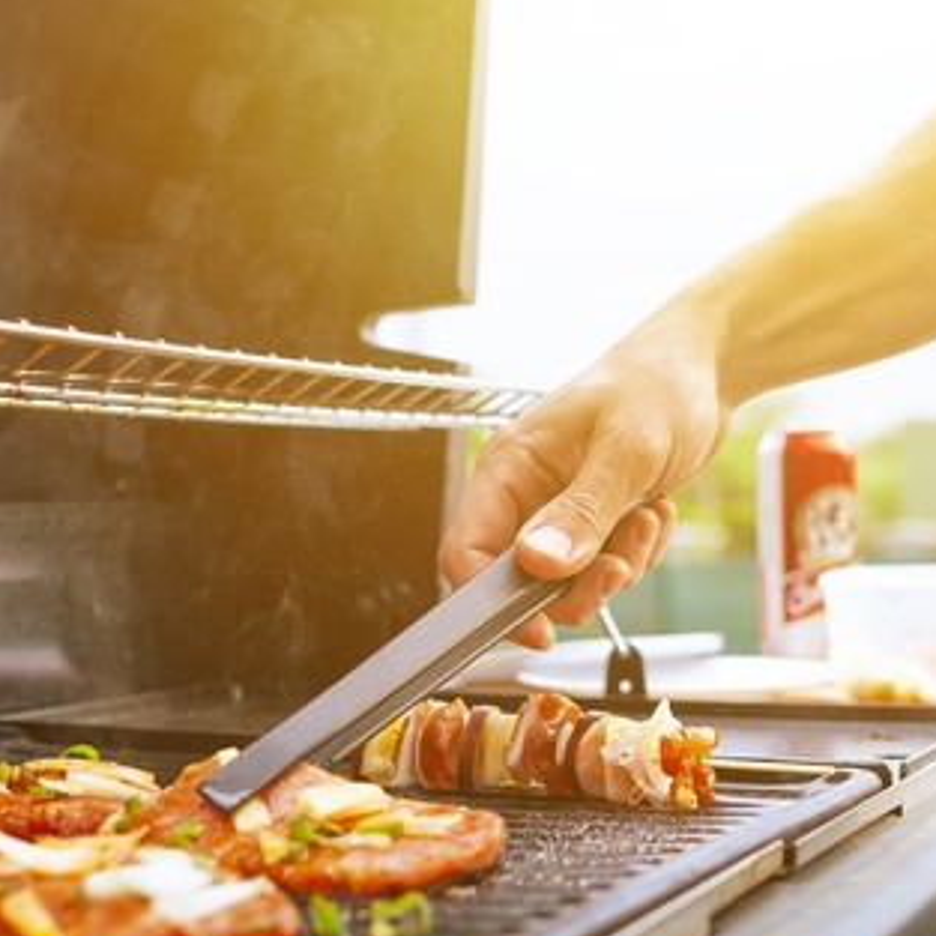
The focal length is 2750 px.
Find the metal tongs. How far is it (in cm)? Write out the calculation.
Position in the image: (390, 677)
Opposite edges: (213, 799), (563, 578)
Apparent span = √((563 − 213)² + (799 − 578)²) = 414 px
True span ≈ 17.1 cm
Depth = focal length × true span / apparent span = 2750 × 17.1 / 414 = 113.6 cm
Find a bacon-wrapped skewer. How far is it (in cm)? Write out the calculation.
Position in the image: (542, 752)
Opposite edges: (363, 746), (707, 761)
Apparent span = √((707 − 363)² + (761 − 746)²) = 344 px
True span ≈ 15.9 cm
Depth = focal length × true span / apparent span = 2750 × 15.9 / 344 = 127.1 cm
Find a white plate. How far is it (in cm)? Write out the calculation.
Position in the image: (695, 677)
Opposite edges: (521, 680), (835, 674)
Apparent span = √((835 − 521)² + (680 − 674)²) = 314 px
True span ≈ 18.3 cm
Depth = focal length × true span / apparent span = 2750 × 18.3 / 314 = 160.3 cm
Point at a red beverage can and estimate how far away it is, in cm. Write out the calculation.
Position in the image: (802, 533)
Opposite edges: (790, 653), (811, 429)
Apparent span = √((811 − 790)² + (653 − 429)²) = 225 px
True span ≈ 14.9 cm
Depth = focal length × true span / apparent span = 2750 × 14.9 / 225 = 182.1 cm
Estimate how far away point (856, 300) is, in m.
1.383
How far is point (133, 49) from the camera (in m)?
1.469
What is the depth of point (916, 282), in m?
1.386
